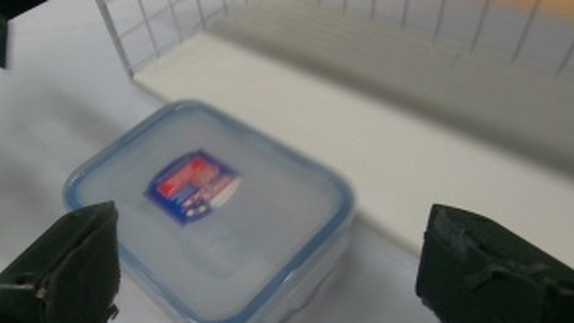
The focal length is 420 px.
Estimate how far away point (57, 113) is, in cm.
33.8
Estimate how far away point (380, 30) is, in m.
0.31
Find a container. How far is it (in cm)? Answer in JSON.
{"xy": [215, 218], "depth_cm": 17.9}
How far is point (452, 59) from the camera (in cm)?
27.2
